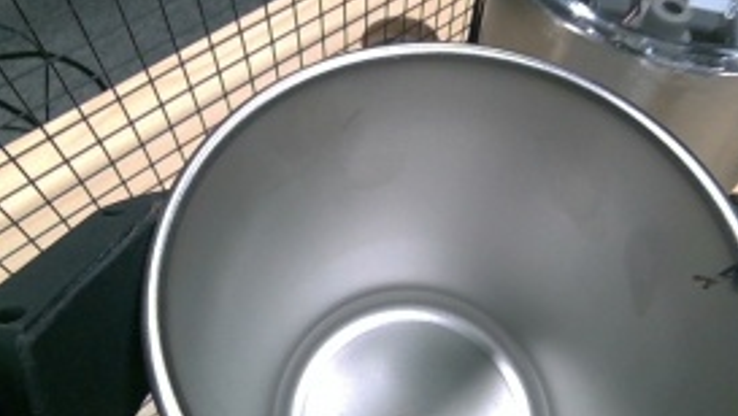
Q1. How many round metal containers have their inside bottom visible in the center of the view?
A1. One

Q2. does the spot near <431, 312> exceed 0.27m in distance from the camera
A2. no

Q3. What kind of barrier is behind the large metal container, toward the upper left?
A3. A black wire grid

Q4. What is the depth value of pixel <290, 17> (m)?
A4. approximately 0.379m

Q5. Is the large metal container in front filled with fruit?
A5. No

